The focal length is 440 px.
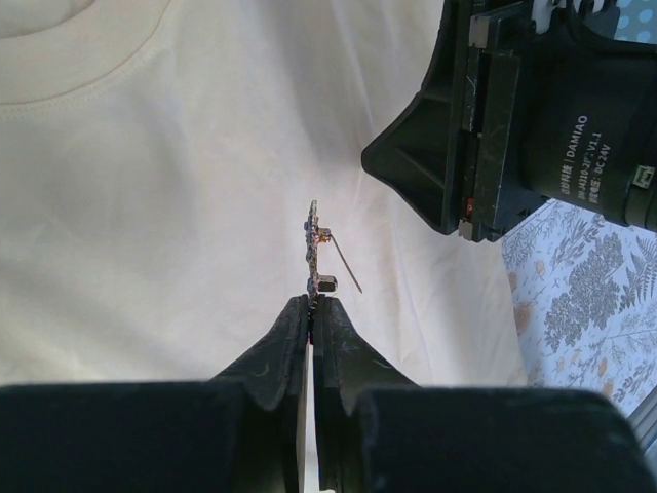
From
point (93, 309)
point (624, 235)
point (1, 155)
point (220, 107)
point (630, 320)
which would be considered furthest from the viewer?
point (630, 320)

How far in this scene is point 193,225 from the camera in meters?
0.220

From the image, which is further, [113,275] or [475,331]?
[475,331]

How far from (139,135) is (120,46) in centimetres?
3.8

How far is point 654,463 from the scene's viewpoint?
0.617 m

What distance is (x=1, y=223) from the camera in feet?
0.579

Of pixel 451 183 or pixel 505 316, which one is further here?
pixel 505 316

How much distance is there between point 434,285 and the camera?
1.058 feet

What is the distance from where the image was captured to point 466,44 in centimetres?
15.4

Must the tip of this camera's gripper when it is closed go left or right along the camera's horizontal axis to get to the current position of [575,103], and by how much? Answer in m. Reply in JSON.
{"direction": "right", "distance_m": 0.085}

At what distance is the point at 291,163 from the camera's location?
245 mm

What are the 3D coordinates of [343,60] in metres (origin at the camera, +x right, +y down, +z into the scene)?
(0.008, -0.108, 0.255)

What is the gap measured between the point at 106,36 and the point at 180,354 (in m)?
0.152

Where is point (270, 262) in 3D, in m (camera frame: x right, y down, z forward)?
(-0.032, 0.009, 0.246)

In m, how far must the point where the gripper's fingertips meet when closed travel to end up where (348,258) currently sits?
0.128

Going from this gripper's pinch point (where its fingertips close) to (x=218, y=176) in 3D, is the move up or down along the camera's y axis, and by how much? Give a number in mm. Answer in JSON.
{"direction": "up", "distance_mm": 56}

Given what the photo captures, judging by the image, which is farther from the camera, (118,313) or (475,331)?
(475,331)

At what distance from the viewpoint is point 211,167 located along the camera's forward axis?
0.222m

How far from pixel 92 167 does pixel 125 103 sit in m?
0.032

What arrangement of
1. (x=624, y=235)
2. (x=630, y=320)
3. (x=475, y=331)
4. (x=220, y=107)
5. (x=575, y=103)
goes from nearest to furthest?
1. (x=575, y=103)
2. (x=220, y=107)
3. (x=475, y=331)
4. (x=624, y=235)
5. (x=630, y=320)

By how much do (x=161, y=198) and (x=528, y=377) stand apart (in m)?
0.365

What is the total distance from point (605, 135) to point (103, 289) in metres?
0.208

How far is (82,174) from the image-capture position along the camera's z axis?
19.0 cm

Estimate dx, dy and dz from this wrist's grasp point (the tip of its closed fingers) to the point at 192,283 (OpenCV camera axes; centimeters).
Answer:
(-6.5, -0.1, 7.4)

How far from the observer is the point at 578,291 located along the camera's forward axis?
44.1 centimetres

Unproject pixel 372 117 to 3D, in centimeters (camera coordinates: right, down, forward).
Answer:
(2.7, -7.9, 27.2)

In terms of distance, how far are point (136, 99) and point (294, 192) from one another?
0.092 metres
